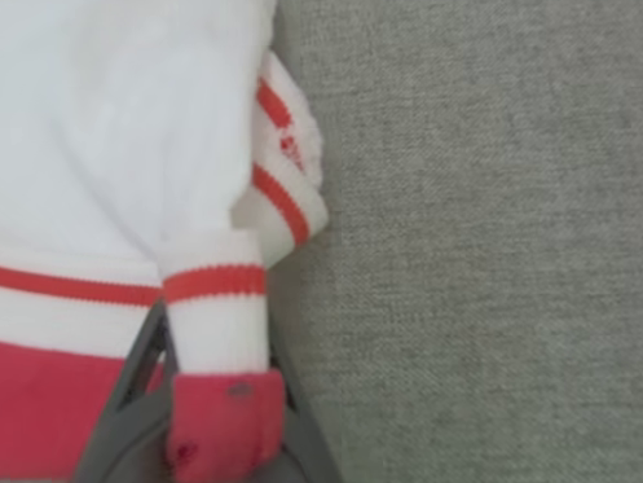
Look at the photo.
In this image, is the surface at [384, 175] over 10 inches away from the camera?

no

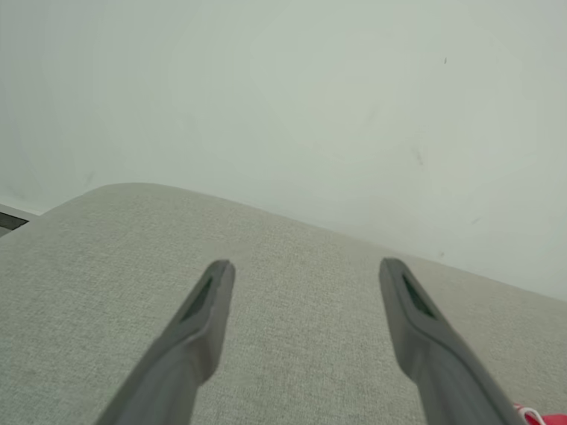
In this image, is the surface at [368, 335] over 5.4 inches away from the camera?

yes

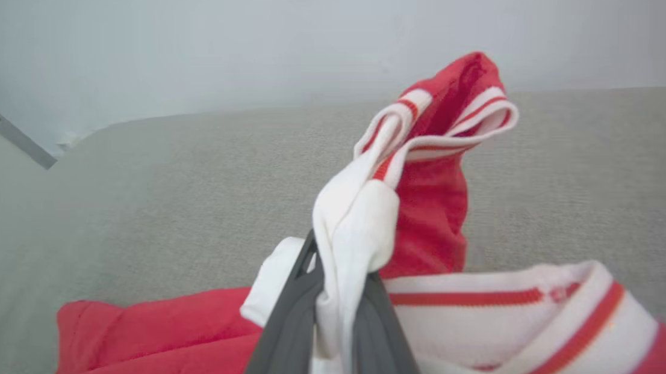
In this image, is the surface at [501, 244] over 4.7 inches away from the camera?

yes

